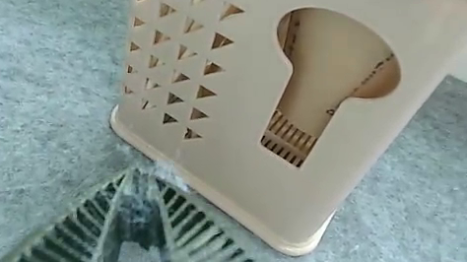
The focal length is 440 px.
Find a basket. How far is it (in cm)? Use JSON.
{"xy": [237, 57], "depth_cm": 19.7}
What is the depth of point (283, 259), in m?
0.237
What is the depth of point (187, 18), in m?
0.204
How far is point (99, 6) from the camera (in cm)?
38.3
